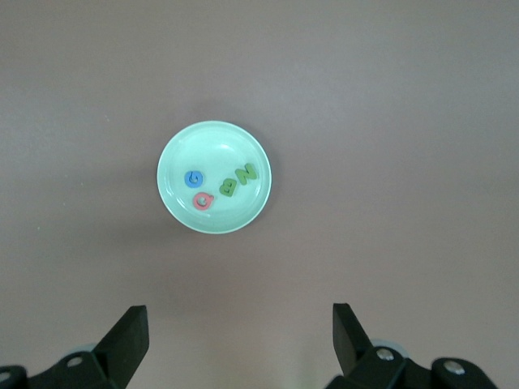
Prompt: Looking at this photo, what's the depth of the pale mint plate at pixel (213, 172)? No need to be exact.
Response: 57 cm

Prompt: Is the pale mint plate sitting left or right of the fingertips?
Response: Left

